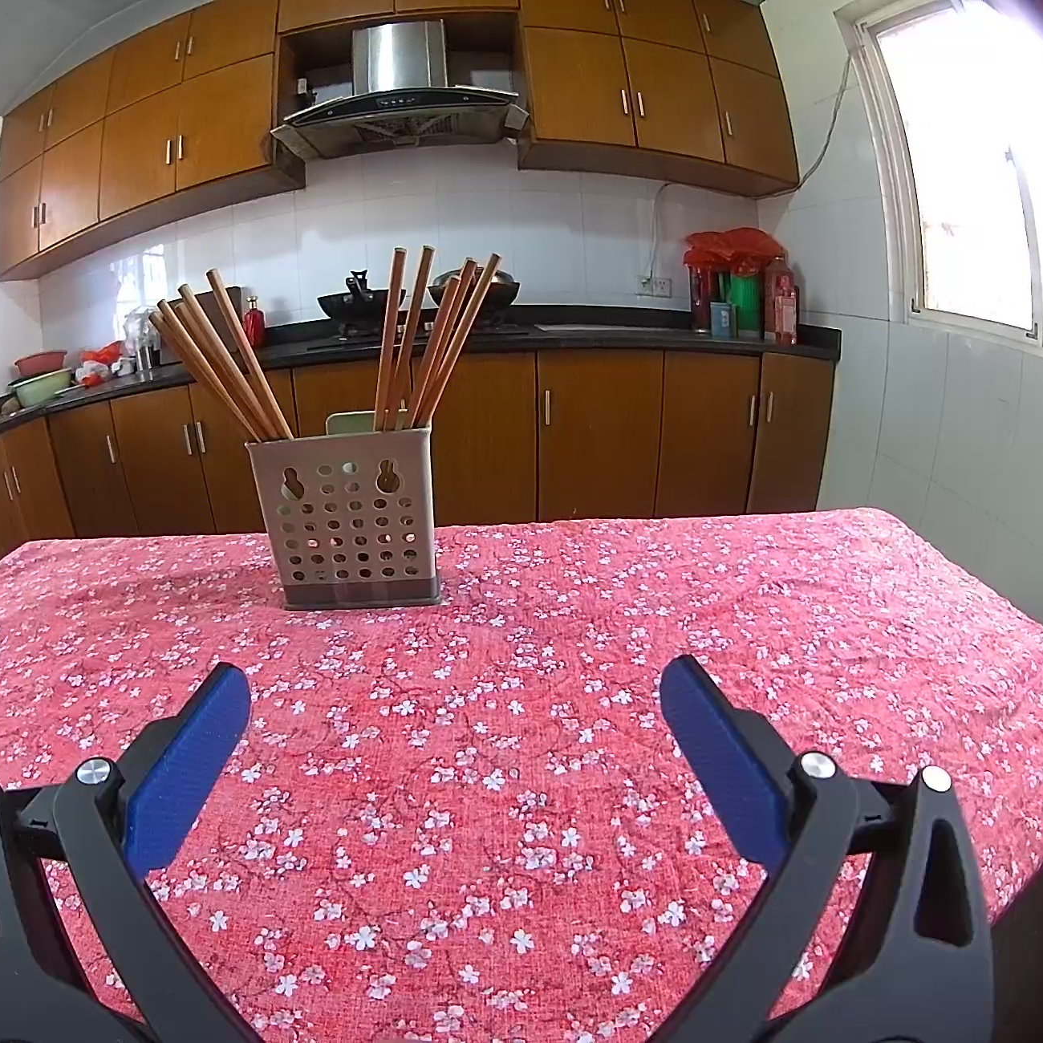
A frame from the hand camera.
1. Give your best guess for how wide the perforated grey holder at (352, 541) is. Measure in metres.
~0.129 m
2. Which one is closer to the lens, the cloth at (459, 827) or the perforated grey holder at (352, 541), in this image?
the cloth
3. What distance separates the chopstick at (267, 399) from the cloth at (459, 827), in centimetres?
~28.8 cm
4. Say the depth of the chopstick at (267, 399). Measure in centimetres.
~31.7 cm
